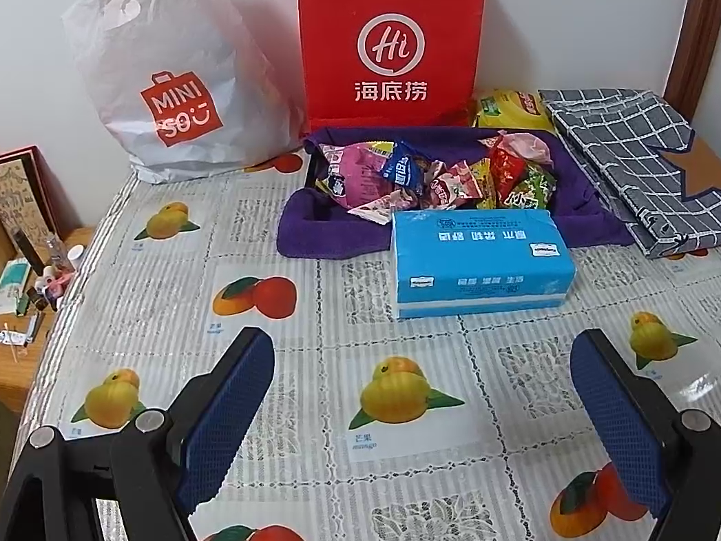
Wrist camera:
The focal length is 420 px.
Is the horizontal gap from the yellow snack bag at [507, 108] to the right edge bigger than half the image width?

no

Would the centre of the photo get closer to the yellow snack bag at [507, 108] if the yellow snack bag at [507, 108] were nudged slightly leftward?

yes

